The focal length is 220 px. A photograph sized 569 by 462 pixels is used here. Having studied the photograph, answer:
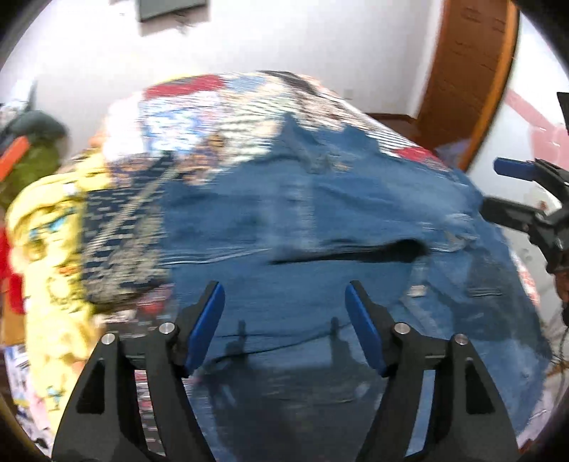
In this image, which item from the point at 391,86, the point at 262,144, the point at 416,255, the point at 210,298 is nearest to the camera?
the point at 210,298

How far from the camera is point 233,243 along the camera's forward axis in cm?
23.0

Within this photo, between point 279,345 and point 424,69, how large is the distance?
243.4 cm

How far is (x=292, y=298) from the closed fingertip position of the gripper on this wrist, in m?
0.067

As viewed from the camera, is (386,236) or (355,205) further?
(355,205)

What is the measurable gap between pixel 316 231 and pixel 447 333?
0.582 feet

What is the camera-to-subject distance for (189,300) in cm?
18.8

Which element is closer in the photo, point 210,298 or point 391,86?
point 210,298

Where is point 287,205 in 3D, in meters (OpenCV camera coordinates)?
(0.003, -0.029, 0.266)

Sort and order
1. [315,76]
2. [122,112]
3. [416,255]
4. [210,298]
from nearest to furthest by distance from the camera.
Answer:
1. [210,298]
2. [416,255]
3. [122,112]
4. [315,76]

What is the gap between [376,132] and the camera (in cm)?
50.1

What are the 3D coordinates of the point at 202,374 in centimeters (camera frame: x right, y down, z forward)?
(-7.2, 12.7, 15.0)

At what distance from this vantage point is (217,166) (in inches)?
14.98

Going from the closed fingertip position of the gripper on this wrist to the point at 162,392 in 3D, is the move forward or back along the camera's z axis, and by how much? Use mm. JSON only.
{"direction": "back", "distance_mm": 88}

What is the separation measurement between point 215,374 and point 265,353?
0.048 metres

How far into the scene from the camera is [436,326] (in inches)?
5.84

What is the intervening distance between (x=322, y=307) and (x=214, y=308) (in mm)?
118

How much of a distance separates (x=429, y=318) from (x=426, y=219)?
170 millimetres

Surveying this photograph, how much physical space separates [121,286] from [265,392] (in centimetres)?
21.4

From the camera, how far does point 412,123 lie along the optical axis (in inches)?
71.66

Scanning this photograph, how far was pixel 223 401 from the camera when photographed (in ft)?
0.429

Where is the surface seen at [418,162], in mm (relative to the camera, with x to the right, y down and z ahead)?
(276, -137, 374)

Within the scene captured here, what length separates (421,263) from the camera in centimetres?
21.6

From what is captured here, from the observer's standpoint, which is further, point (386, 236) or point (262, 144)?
point (262, 144)

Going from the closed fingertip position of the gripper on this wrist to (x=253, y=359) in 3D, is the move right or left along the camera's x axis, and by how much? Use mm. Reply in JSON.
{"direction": "left", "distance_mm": 27}

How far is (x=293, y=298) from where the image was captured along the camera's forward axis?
191 millimetres

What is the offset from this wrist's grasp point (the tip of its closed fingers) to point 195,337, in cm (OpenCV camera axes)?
(-3.5, 0.7, -5.9)
